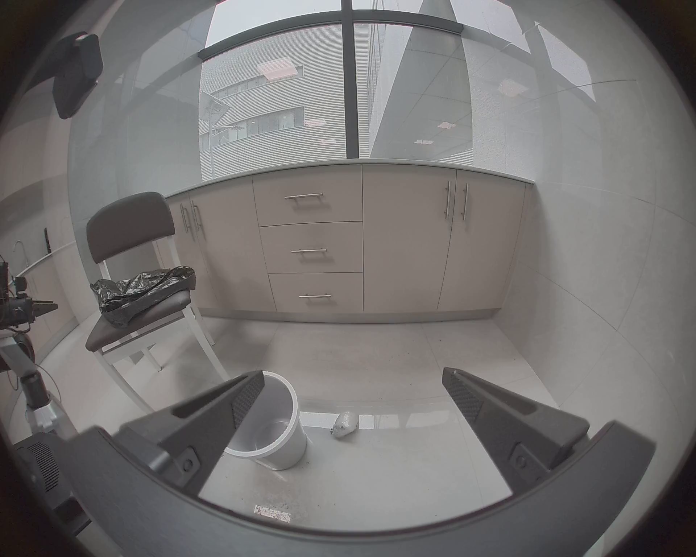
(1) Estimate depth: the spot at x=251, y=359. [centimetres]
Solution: 79.3 centimetres
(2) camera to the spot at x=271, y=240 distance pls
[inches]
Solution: 30.6 inches
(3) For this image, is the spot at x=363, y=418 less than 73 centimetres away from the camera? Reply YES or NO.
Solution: YES
